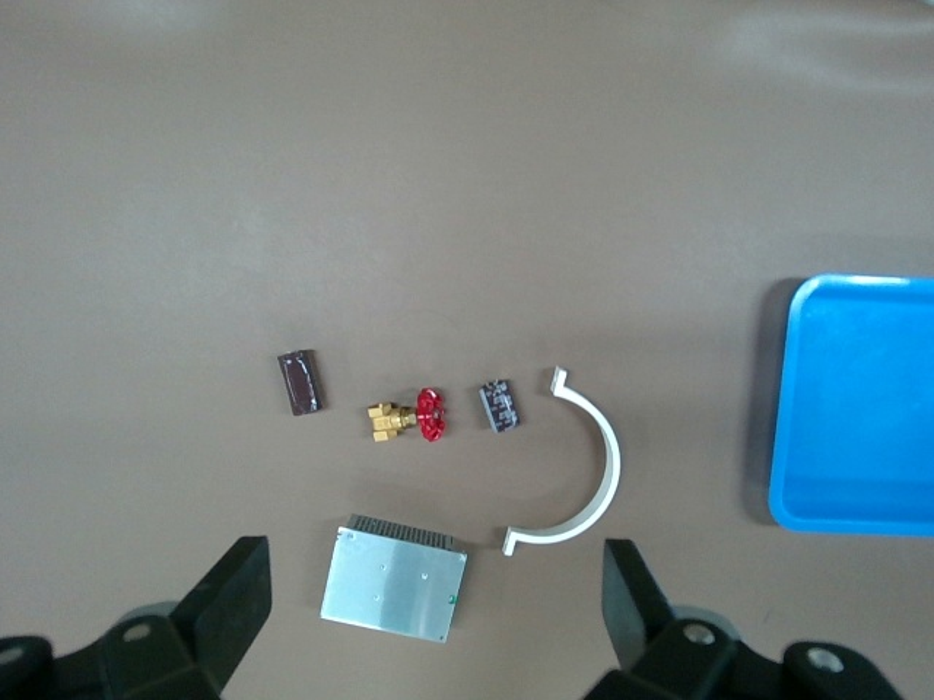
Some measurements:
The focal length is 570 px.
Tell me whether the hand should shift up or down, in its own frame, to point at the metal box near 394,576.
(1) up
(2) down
2
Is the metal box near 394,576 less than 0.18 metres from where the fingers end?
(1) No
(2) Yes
1
